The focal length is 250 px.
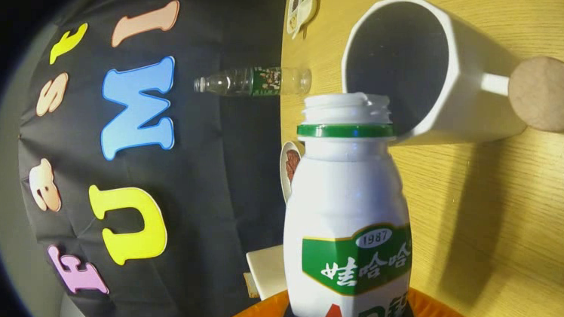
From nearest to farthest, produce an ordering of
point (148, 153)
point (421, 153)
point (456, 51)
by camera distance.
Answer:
point (456, 51) → point (421, 153) → point (148, 153)

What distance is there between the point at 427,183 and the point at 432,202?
23mm

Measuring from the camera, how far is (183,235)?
2.473 feet

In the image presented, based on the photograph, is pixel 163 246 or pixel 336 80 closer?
pixel 336 80

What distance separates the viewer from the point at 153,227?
0.731 m

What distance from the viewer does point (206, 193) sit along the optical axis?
764 millimetres

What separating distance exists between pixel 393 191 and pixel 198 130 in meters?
0.744

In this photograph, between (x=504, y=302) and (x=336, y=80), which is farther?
(x=336, y=80)

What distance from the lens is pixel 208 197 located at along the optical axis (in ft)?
2.513

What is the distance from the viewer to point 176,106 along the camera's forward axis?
73.0 centimetres

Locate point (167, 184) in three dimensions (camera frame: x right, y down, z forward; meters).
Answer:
(-0.376, 0.080, 0.739)

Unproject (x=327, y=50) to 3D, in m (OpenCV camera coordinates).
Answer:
(0.063, -0.216, 0.384)

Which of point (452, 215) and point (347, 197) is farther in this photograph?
point (452, 215)

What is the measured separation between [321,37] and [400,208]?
0.425 metres

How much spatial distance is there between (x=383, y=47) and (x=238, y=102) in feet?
2.245

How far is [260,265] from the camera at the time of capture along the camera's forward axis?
48.1cm

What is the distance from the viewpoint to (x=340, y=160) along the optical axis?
0.082 metres

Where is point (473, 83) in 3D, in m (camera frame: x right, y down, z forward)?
(0.065, -0.035, 0.066)

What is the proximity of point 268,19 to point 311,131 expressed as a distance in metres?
0.879

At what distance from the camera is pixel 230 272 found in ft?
2.589

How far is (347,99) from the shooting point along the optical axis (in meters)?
0.083

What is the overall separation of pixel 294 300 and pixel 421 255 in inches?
7.86

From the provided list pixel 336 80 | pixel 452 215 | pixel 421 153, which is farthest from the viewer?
pixel 336 80
